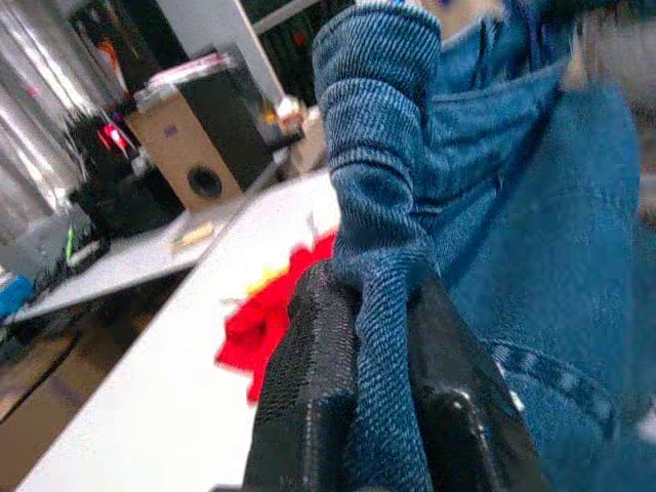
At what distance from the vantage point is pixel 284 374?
63 millimetres

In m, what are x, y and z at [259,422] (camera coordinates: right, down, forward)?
(-0.011, 0.027, 0.063)

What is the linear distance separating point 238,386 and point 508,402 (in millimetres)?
543

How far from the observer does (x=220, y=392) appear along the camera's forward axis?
1.838 feet

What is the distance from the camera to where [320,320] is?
0.068 m

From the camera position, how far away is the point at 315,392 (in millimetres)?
58

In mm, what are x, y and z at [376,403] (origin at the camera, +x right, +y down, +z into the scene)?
(7, 22, 57)

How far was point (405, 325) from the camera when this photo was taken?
0.063m

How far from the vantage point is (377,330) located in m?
0.062

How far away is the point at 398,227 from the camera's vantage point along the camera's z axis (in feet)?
0.249

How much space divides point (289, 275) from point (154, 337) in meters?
0.349

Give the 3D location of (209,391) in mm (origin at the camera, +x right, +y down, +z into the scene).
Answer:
(-166, 201, 573)

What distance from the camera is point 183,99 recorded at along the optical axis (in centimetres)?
103.0

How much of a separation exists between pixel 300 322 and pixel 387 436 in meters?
0.023

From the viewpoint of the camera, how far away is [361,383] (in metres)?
0.059

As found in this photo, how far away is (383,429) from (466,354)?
0.053 ft

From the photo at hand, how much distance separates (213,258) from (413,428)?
35.83 inches
